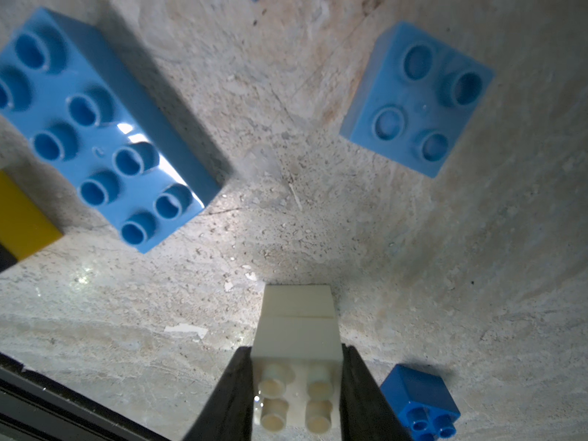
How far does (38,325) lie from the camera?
0.413ft

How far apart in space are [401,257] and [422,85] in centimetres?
7.1

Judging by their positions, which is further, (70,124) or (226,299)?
(226,299)

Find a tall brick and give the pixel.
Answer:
[296, 336]

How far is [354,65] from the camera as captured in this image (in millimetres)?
84

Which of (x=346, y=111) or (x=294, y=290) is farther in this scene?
(x=294, y=290)

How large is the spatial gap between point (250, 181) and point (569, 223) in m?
0.145

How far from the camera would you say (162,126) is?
0.084 m

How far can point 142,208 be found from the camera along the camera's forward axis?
8.6 cm

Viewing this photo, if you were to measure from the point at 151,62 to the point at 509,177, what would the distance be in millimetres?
143

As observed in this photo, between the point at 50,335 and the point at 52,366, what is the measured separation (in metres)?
0.024

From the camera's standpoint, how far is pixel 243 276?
0.387 ft

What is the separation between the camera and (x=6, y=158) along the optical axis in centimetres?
9.2

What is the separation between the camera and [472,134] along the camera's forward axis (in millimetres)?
96

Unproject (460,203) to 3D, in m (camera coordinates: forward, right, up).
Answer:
(0.108, 0.072, 0.007)

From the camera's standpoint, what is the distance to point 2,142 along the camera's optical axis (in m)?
0.090

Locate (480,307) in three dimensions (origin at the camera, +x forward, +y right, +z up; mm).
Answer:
(133, 99, -43)
